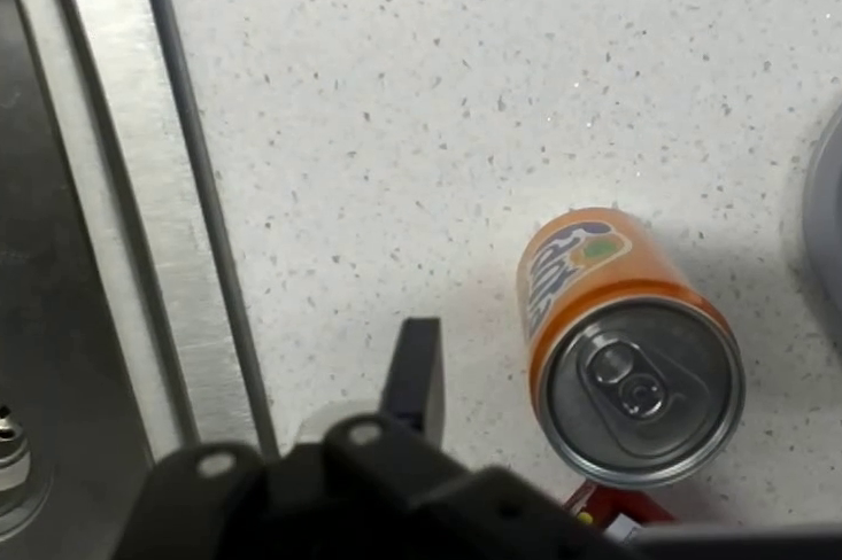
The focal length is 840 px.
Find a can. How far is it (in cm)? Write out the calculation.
Pixel: (633, 349)
Edge pixels: (539, 421), (690, 285)
Apparent size = √((690 − 539)² + (421 − 285)²) = 203 px
Actual size ≈ 5.4 cm
Distance = focal length × actual size / apparent size = 840 × 5.4 / 203 = 22.3 cm
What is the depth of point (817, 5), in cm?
29.6
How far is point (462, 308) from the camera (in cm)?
32.2
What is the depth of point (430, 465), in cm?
10.9
